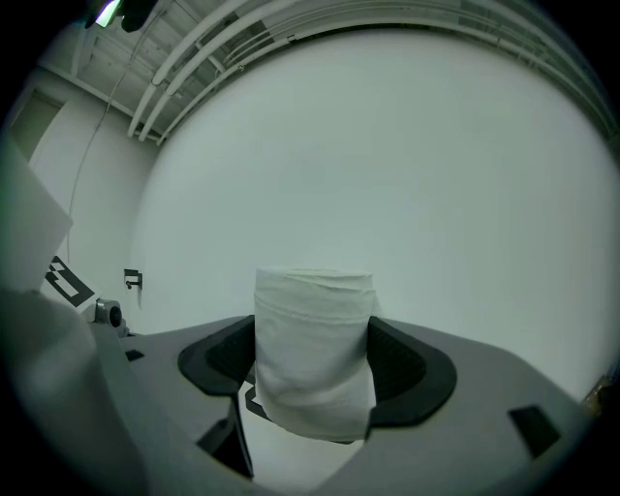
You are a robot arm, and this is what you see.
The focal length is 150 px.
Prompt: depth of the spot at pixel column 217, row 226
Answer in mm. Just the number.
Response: 304

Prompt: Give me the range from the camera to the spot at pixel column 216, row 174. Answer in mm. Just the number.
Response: 351

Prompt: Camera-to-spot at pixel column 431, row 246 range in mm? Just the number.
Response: 155

